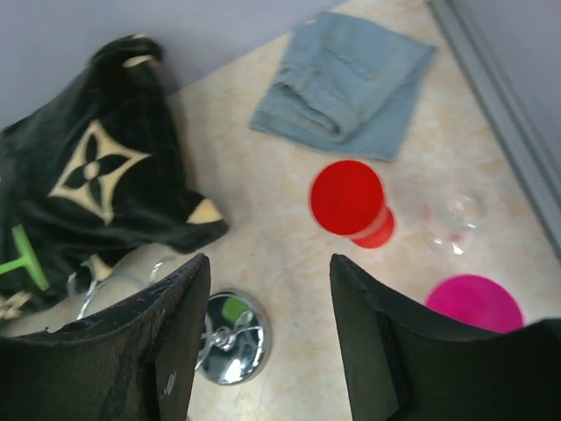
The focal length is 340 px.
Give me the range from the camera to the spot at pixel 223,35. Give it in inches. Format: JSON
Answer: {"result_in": 25.4}
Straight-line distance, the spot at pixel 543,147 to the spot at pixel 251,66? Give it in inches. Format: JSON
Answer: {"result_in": 19.9}
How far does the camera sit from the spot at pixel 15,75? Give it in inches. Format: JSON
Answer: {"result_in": 24.9}
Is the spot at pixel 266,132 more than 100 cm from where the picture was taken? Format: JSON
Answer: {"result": false}
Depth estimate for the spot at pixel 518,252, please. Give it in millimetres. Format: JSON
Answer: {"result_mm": 439}
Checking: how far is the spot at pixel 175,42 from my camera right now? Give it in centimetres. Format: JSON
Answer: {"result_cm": 63.7}
